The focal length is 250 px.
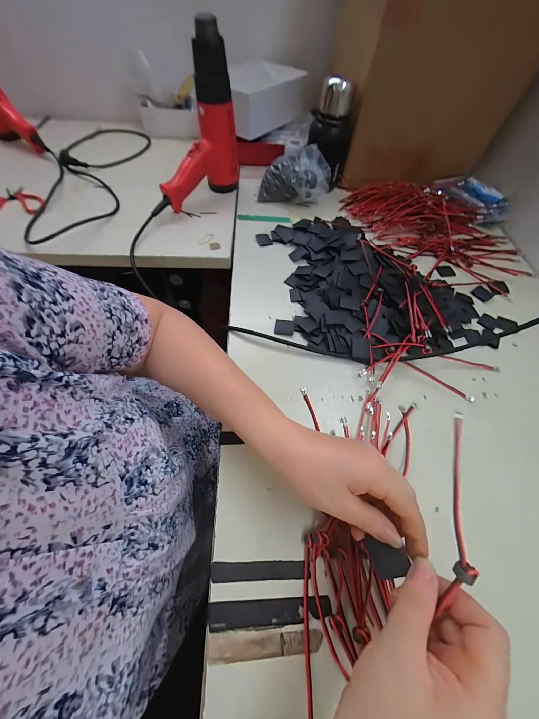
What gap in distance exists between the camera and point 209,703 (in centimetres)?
23.1

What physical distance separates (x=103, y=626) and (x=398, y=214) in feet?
2.349

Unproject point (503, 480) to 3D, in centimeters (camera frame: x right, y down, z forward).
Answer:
(28.3, 14.6, 30.4)

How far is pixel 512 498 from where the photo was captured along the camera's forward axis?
294mm

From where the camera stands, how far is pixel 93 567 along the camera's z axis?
0.574 feet

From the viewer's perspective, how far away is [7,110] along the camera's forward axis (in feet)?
1.930

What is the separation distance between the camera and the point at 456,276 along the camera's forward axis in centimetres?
48.0

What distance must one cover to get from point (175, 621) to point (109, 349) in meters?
0.404

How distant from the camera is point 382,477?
0.192 meters

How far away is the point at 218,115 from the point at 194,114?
27.8cm

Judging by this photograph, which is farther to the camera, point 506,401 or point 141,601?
point 506,401

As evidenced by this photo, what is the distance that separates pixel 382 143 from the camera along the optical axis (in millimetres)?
527

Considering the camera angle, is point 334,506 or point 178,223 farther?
point 178,223

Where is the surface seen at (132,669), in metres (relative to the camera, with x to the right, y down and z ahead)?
(-0.105, 0.237, 0.193)

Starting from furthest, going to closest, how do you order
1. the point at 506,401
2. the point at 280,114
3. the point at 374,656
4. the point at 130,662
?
the point at 280,114
the point at 506,401
the point at 130,662
the point at 374,656

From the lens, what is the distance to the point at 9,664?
5.31 inches

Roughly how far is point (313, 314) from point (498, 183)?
62.1 centimetres

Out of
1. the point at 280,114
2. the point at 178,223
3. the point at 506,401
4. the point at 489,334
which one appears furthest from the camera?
the point at 280,114

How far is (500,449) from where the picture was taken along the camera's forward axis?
324 mm

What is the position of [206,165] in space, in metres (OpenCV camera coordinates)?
(-0.128, -0.396, 0.514)

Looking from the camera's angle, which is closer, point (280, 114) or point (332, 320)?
point (332, 320)

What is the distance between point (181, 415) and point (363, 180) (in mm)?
663

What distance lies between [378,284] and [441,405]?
20.8 centimetres
